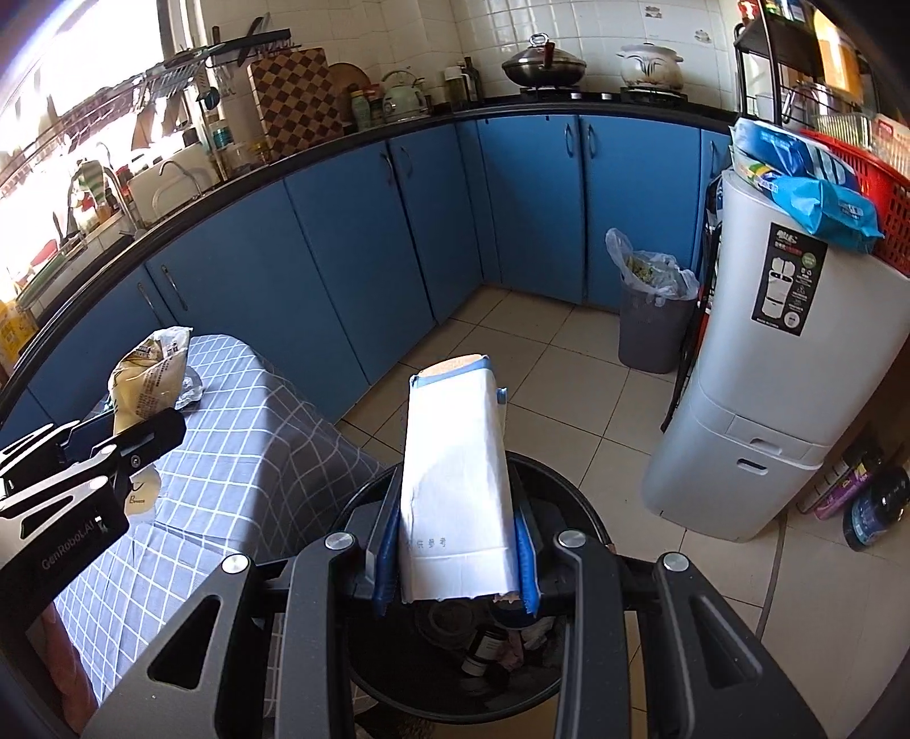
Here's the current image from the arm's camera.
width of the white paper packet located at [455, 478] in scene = 31 millimetres.
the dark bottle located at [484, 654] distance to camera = 318 millimetres.
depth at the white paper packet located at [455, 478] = 97 millimetres.
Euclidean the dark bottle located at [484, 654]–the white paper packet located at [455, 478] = 363 millimetres.
